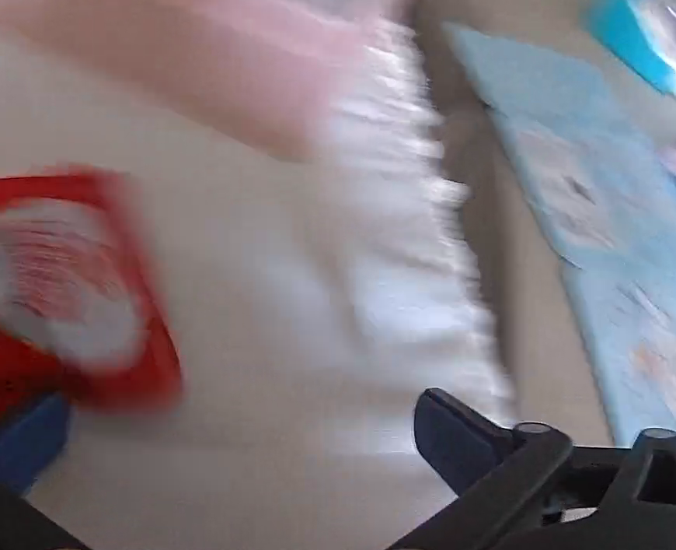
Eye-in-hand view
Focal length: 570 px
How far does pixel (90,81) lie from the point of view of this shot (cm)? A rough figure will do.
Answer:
Pixel (90,81) appears at a camera distance of 24 cm.
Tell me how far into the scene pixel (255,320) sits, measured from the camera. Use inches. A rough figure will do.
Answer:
Along the camera's viewing axis, pixel (255,320) is 8 in out.
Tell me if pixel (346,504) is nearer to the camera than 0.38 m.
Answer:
yes
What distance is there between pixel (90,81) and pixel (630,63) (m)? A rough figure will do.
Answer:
The real-world distance between pixel (90,81) and pixel (630,63) is approximately 0.85 m.
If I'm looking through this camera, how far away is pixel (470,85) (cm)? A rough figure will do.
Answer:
In camera coordinates, pixel (470,85) has a depth of 63 cm.
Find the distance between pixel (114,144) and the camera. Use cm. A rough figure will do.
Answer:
Relative to the camera, pixel (114,144) sits at a depth of 22 cm.
